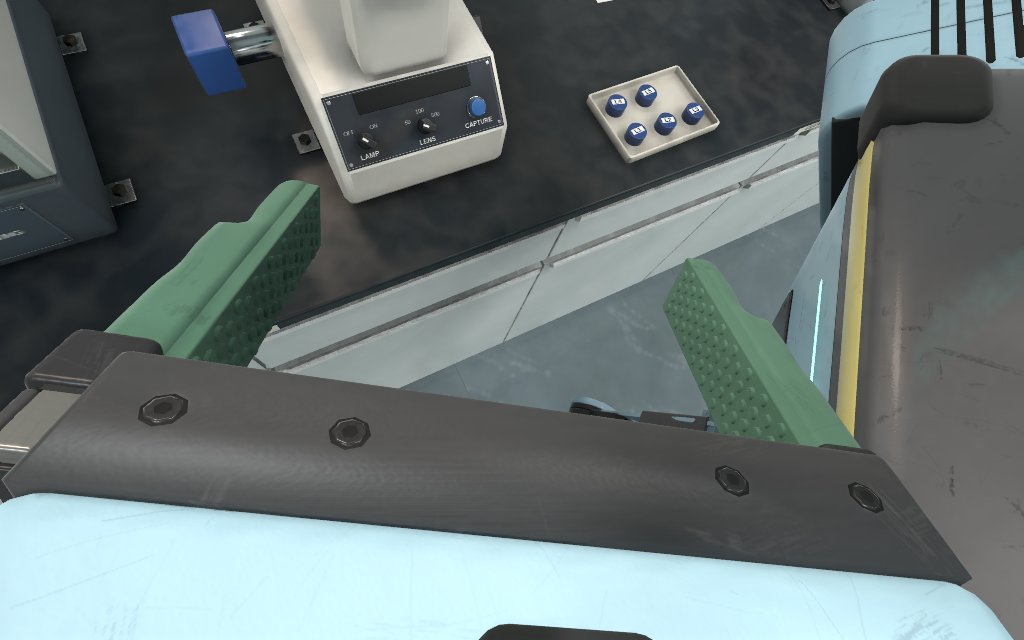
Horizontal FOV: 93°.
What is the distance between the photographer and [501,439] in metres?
0.063

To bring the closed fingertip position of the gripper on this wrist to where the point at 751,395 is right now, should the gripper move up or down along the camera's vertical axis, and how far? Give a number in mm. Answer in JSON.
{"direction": "down", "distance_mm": 38}

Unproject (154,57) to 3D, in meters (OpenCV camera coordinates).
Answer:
(-0.480, -0.353, 0.656)

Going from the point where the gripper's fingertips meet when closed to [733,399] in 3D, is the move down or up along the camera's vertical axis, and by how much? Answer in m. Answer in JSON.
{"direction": "down", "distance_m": 0.040}

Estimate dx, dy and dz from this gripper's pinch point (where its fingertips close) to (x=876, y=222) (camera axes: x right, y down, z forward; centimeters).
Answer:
(16.6, -2.3, 6.9)

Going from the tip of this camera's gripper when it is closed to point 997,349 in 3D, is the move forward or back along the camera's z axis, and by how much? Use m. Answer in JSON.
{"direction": "forward", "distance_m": 0.029}

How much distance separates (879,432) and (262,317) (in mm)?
208

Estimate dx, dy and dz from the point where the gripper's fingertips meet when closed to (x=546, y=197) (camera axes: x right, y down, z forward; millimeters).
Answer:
(50, -151, 535)

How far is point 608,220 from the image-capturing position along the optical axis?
84.4 cm

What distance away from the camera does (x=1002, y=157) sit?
212 mm

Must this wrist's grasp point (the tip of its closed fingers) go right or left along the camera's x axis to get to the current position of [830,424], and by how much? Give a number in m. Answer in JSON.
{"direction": "right", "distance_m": 0.067}

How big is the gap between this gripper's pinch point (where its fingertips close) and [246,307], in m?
0.076

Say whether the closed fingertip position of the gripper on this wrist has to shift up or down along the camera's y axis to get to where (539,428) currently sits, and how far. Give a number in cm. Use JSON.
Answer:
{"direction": "down", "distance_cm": 3.6}

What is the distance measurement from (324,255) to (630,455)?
602 millimetres

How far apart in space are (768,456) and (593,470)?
0.029m

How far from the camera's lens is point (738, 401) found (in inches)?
4.53

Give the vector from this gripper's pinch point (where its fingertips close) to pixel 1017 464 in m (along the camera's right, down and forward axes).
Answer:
(0.171, 0.070, 0.013)

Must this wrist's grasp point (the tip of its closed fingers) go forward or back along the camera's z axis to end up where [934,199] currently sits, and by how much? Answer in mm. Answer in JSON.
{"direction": "forward", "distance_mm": 59}

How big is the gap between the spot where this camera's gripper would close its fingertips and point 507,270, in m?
0.688

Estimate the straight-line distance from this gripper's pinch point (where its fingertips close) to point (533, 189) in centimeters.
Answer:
56.0
